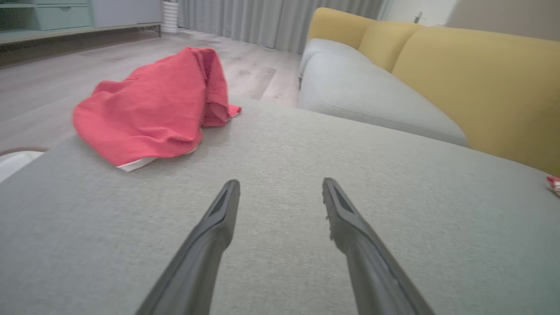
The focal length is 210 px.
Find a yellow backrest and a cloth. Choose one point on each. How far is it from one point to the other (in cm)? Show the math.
Yellow backrest: pixel (484, 73), depth ≈ 74.8 cm
Cloth: pixel (141, 118), depth ≈ 24.8 cm
Gap in the image plane ≈ 96.2 cm
Depth gap = 74.8 − 24.8 = 50.0 cm
Distance = √(gap in the image plane² + depth gap²) = √(96.2² + 50.0²) = 108.4 cm
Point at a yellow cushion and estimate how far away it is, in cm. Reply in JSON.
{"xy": [387, 35], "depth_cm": 171.8}
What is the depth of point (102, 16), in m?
1.723
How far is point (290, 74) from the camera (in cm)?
231.0
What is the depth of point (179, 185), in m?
0.231
